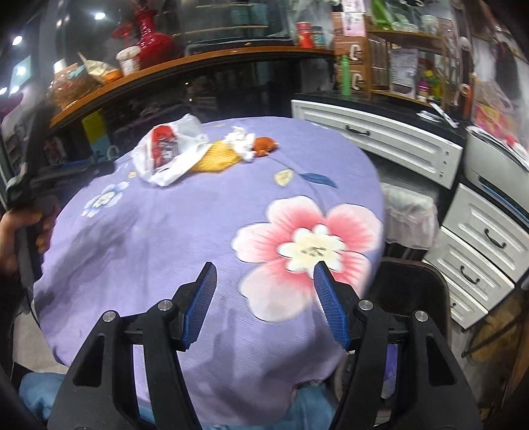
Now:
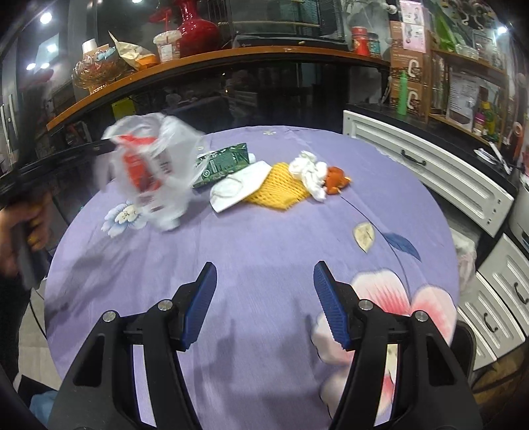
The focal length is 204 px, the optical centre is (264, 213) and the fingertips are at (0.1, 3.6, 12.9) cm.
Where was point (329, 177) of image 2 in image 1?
[256, 143]
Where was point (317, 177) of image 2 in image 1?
[245, 144]
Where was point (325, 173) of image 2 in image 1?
[253, 140]
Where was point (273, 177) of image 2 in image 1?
[212, 151]
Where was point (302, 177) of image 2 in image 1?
[232, 145]
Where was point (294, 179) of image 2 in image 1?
[229, 149]
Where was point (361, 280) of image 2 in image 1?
[277, 204]
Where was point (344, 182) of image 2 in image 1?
[271, 146]
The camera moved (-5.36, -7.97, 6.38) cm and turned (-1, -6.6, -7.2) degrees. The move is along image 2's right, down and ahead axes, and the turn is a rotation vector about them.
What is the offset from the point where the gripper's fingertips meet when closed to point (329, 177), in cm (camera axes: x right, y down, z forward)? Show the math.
Match in image 1: (256, 143)
Lens distortion: too large to triangulate
Estimated depth ≈ 29.5 cm
Right of the camera ≈ 9.9 cm
Down from the camera ≈ -5.6 cm
Offset = (right, down, depth) - fingertips = (9.9, -5.6, 29.5) - (0.1, 3.6, 12.9) = (9.8, -9.2, 16.6) cm
Would the fingertips close on that exact spot? no
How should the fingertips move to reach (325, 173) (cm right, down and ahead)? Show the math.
Match in image 1: (253, 140)
Lens distortion: too large to triangulate
Estimated depth ≈ 29.0 cm
Right of the camera ≈ 9.1 cm
Down from the camera ≈ -6.0 cm
Offset = (right, down, depth) - fingertips = (9.1, -6.0, 29.0) - (0.1, 3.6, 12.9) = (9.0, -9.6, 16.1) cm
Would the fingertips close on that exact spot? no
